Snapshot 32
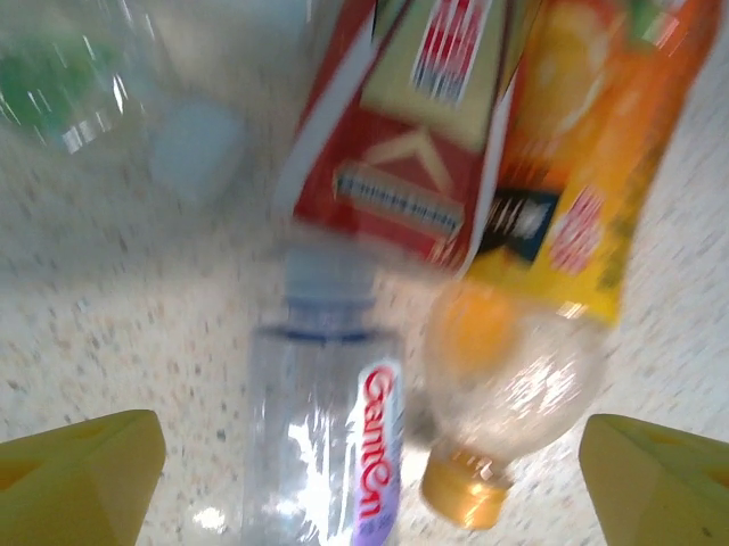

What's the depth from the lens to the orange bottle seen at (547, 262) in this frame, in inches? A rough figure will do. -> 5
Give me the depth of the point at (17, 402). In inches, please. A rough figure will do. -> 7
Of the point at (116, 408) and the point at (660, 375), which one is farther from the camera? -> point at (660, 375)
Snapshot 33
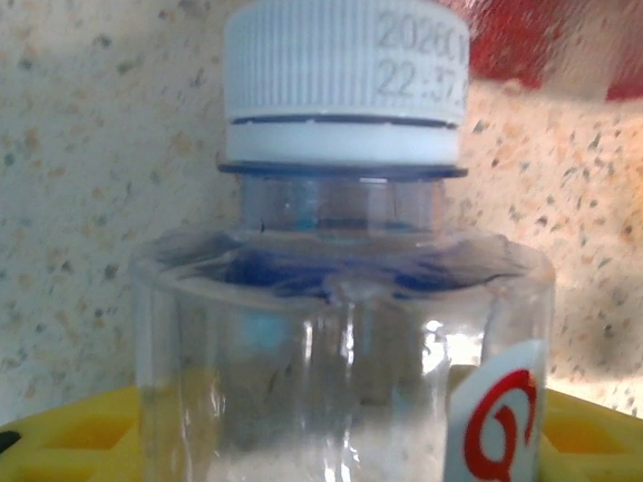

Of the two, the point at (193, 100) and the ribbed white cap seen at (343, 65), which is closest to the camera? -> ribbed white cap seen at (343, 65)
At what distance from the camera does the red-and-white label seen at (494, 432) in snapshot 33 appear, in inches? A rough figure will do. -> 2
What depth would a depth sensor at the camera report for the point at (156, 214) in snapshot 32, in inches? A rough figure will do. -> 7
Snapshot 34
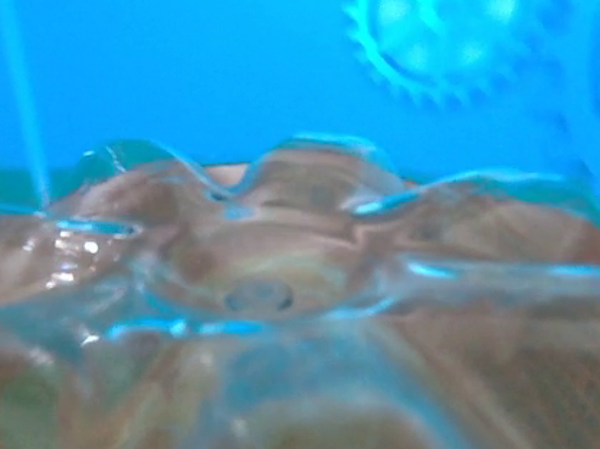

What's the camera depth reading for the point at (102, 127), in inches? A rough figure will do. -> 18
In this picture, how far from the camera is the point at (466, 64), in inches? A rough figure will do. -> 15
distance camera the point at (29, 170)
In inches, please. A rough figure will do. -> 19
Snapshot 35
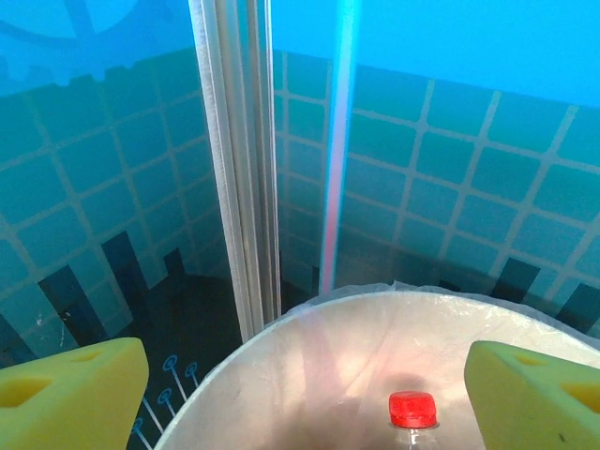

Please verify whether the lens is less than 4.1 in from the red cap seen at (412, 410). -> no
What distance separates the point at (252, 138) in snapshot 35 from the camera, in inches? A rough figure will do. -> 12
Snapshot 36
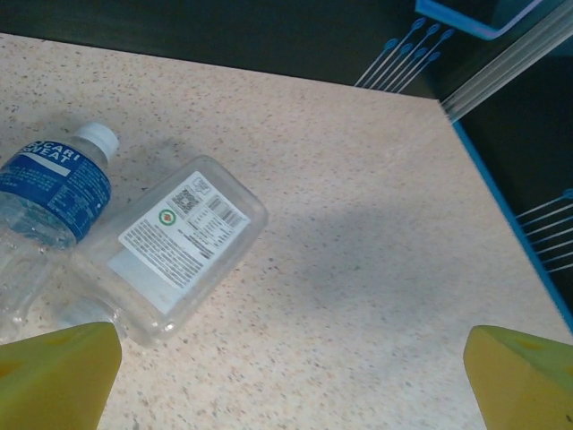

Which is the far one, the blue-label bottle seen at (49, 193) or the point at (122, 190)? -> point at (122, 190)
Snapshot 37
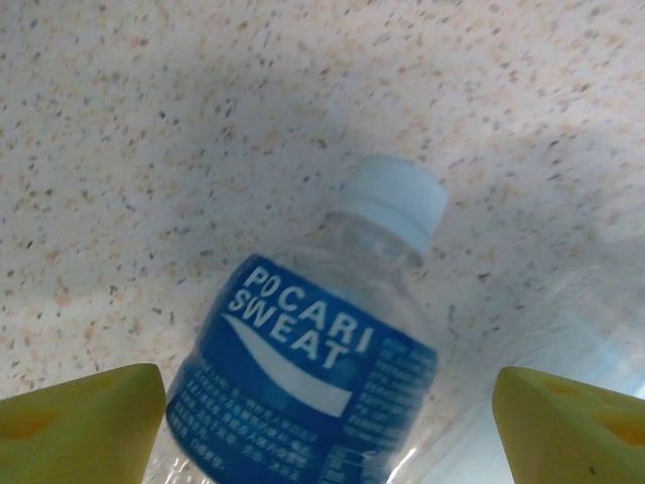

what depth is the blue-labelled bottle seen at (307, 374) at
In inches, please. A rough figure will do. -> 3
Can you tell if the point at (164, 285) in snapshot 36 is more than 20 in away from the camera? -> no
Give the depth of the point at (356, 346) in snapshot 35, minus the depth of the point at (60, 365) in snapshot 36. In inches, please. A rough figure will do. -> 6
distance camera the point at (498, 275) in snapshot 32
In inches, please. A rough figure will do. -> 6
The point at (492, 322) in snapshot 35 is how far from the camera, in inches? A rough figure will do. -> 8
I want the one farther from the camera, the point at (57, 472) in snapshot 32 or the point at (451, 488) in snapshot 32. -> point at (451, 488) in snapshot 32
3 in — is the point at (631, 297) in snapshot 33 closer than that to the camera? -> no
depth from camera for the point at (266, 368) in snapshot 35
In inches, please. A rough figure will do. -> 8
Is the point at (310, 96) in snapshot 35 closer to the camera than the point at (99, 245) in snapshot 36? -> no
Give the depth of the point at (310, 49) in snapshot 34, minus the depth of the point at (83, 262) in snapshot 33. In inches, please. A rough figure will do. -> 12
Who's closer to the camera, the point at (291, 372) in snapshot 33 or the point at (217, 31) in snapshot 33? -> point at (291, 372) in snapshot 33
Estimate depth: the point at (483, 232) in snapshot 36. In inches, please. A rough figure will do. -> 22
